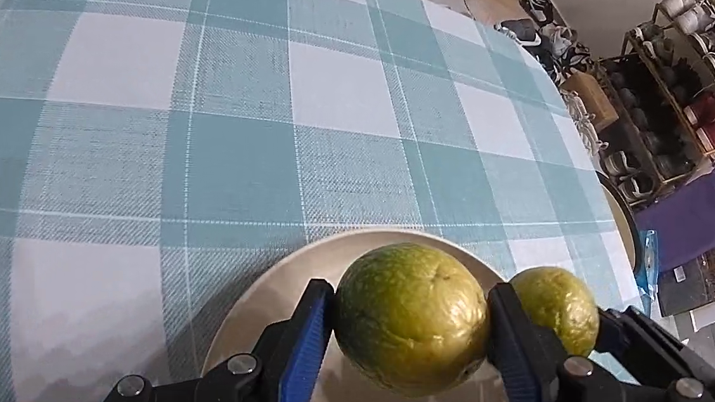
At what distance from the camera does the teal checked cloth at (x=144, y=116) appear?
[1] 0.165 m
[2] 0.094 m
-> 1
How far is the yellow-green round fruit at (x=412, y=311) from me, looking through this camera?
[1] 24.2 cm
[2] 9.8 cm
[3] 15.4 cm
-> 2
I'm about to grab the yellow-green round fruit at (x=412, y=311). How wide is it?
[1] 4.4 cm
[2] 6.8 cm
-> 1
